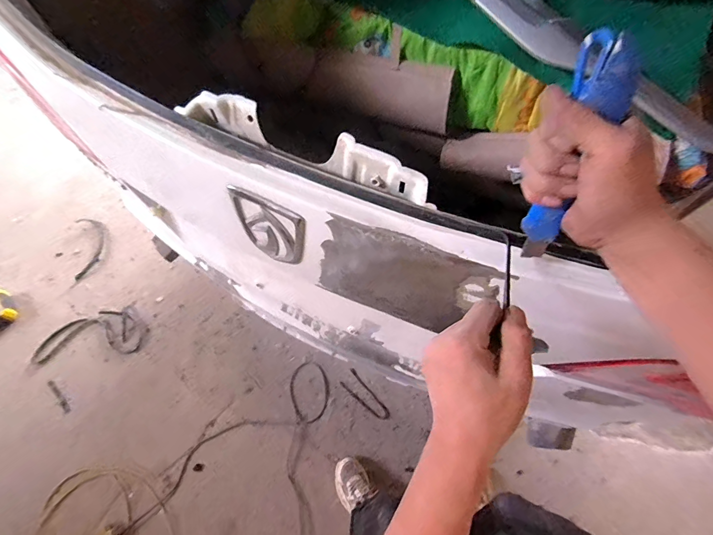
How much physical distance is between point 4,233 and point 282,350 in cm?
154.8

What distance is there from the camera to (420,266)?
0.390m

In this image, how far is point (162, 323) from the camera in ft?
5.156

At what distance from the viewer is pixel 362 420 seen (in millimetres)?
1394

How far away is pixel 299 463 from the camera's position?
1.315 meters

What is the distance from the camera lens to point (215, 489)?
1278 mm

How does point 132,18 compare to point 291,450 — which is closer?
point 132,18

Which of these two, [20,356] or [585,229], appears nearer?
[585,229]

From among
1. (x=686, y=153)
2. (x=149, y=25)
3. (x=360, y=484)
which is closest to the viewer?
(x=686, y=153)

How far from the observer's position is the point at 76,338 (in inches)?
60.82

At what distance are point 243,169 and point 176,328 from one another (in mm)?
1373

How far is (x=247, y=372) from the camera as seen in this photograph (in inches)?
56.81

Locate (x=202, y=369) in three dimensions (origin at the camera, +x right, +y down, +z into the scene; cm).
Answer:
(-62.9, 41.7, 145.4)

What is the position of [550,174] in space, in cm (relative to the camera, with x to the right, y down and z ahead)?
(14.6, -7.0, 26.8)

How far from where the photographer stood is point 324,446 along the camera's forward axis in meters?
1.343

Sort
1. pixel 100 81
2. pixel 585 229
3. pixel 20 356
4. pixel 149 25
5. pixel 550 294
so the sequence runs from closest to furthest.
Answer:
1. pixel 585 229
2. pixel 550 294
3. pixel 100 81
4. pixel 149 25
5. pixel 20 356

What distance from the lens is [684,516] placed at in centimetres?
123.4

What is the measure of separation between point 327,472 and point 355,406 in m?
0.247

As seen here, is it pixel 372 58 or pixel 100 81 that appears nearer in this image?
pixel 100 81

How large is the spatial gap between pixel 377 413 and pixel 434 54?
1217 mm

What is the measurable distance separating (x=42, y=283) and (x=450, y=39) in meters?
1.947

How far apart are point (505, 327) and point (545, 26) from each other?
0.599m

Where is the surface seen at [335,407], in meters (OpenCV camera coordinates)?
(-0.084, 0.552, 1.409)
